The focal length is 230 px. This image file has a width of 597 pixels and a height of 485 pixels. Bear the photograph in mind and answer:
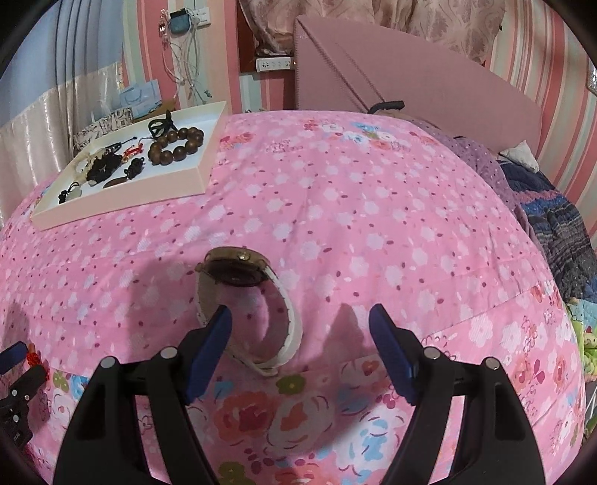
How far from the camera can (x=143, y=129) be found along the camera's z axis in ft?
1.101

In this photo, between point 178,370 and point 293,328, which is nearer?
point 178,370

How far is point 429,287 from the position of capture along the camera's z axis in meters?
0.148

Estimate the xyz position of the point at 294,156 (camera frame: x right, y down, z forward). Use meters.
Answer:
(-0.004, -0.099, 0.254)

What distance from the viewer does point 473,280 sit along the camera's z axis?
14.9 cm

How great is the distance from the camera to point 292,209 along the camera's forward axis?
199 millimetres

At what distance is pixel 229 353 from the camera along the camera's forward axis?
4.27 inches

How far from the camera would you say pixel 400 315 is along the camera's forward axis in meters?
0.135

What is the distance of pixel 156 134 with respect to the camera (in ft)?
1.041

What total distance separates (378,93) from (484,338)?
0.999 m

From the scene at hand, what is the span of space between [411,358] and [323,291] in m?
0.084

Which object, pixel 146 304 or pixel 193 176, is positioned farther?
pixel 193 176

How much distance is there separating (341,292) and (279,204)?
0.098 meters

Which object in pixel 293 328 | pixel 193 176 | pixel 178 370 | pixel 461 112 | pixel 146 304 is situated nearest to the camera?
pixel 178 370

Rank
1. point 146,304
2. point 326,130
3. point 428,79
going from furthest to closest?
point 428,79 → point 326,130 → point 146,304

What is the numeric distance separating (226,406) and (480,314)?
18.6cm

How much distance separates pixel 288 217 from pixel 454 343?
0.533 ft

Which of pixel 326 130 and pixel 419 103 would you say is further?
pixel 419 103

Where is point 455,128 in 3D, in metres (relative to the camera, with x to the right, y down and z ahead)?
(0.849, -0.620, 0.925)

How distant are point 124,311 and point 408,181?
0.300 m

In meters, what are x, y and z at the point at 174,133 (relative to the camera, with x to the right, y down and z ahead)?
(-0.198, -0.175, 0.299)

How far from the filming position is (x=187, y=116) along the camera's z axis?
0.345 m

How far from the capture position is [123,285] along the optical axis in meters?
0.147
